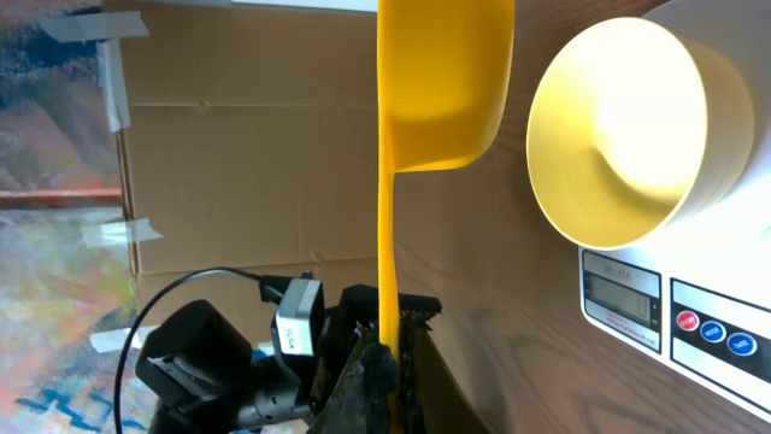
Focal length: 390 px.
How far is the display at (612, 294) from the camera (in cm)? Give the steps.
Real size ~ 4.7 cm
Opposite edges: (591, 284), (650, 312)
Size in pixels = sqrt((650 - 591)**2 + (312 - 284)**2) = 65 px
Distance from the camera = focal length * real size / size in pixels = 390 * 4.7 / 65 = 28.2 cm
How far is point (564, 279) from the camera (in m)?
0.359
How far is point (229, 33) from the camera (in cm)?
86.7
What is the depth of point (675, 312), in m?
0.235
